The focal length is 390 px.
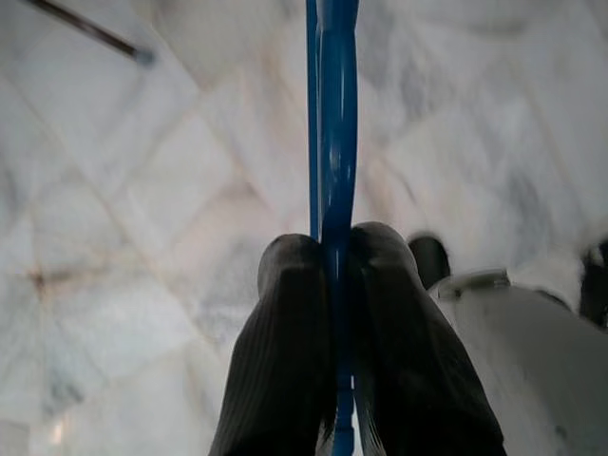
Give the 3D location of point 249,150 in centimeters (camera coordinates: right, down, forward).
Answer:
(-10.2, -13.0, 65.8)

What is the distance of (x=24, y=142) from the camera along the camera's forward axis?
800mm

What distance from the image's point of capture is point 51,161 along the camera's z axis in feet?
2.538

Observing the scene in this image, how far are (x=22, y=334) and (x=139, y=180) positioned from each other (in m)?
0.434

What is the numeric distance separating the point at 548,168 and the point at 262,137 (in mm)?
451

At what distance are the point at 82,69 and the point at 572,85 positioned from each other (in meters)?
0.872

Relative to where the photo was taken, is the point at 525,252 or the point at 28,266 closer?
the point at 525,252

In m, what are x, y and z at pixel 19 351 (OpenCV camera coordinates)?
(-0.608, 0.262, 0.796)

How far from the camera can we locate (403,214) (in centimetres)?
61.2

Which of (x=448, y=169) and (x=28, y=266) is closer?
(x=448, y=169)

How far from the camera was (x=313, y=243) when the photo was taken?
88 mm

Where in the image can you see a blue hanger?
(331, 114)

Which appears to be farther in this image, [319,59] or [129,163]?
[129,163]

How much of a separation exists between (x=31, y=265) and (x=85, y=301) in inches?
5.74

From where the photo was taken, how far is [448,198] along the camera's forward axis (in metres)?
0.598

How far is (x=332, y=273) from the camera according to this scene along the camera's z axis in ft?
0.280

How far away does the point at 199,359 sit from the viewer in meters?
0.707

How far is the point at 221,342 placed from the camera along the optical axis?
0.695 m
